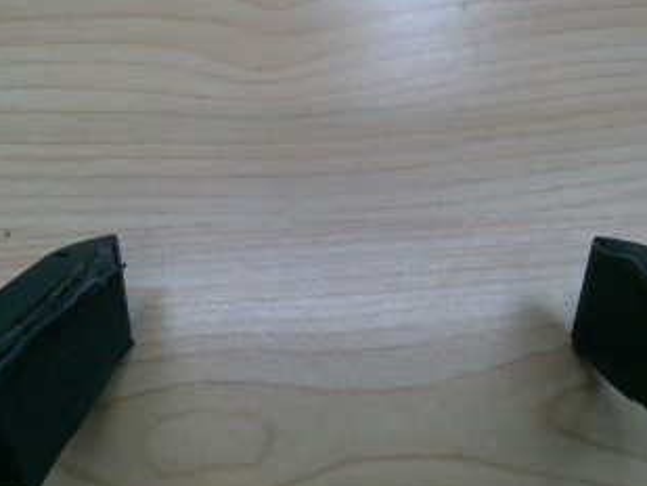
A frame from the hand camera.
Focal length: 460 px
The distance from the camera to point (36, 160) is 12.6cm.
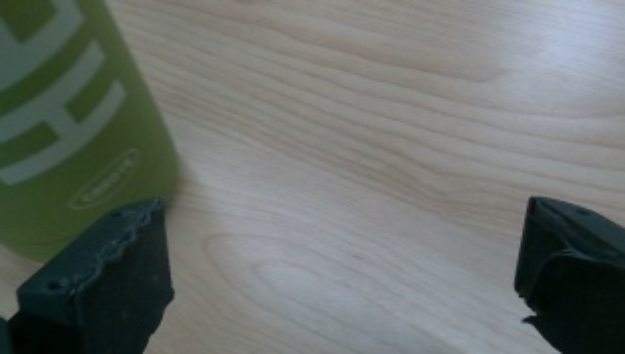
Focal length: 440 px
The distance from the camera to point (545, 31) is 21.0cm.
